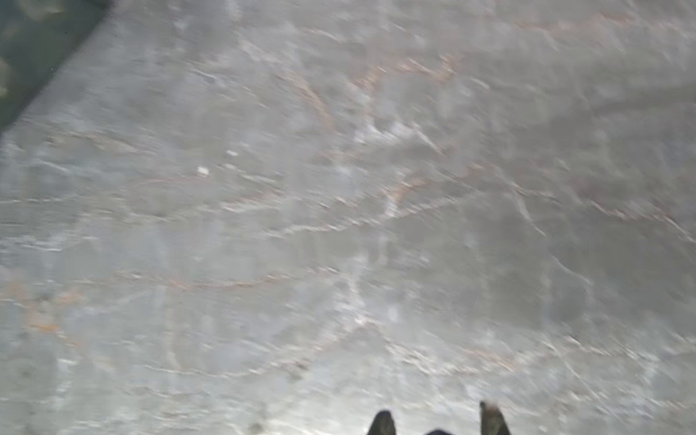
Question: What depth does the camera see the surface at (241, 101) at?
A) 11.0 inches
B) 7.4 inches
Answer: B

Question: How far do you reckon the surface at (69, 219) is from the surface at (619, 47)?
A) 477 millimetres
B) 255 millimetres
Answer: B

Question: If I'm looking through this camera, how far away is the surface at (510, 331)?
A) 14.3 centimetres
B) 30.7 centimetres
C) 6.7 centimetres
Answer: A

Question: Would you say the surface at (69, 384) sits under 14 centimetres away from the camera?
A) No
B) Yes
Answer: A

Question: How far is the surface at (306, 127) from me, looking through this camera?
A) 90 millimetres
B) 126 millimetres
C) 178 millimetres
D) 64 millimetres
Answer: C

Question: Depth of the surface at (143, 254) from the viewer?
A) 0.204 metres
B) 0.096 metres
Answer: A

